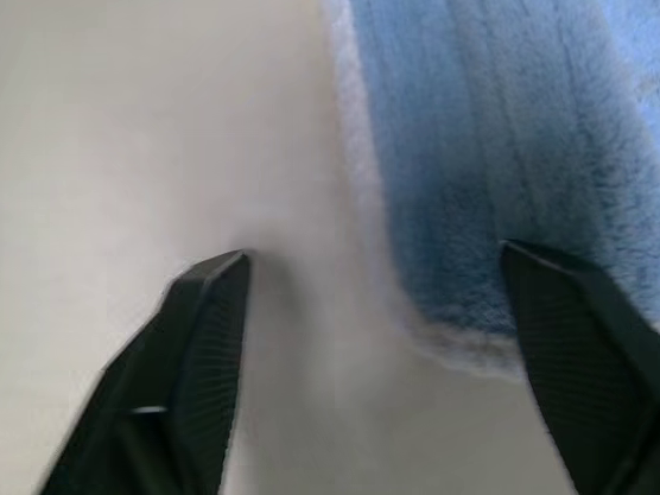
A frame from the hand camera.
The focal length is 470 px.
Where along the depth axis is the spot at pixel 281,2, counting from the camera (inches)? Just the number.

4.4

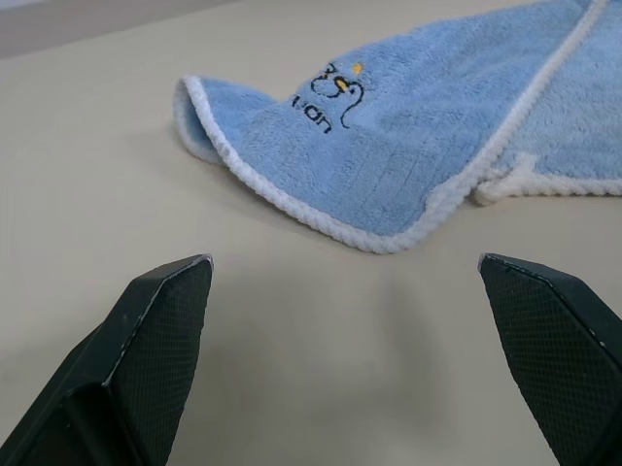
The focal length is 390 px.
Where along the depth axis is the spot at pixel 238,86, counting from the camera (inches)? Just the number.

8.9

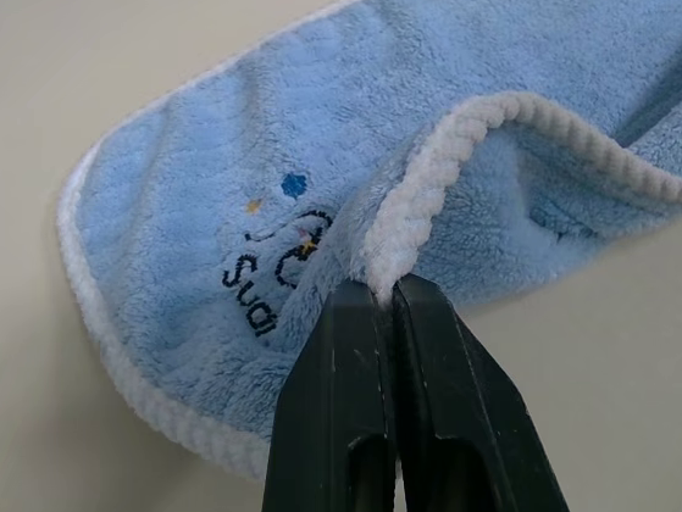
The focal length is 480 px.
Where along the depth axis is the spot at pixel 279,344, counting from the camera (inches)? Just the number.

4.7

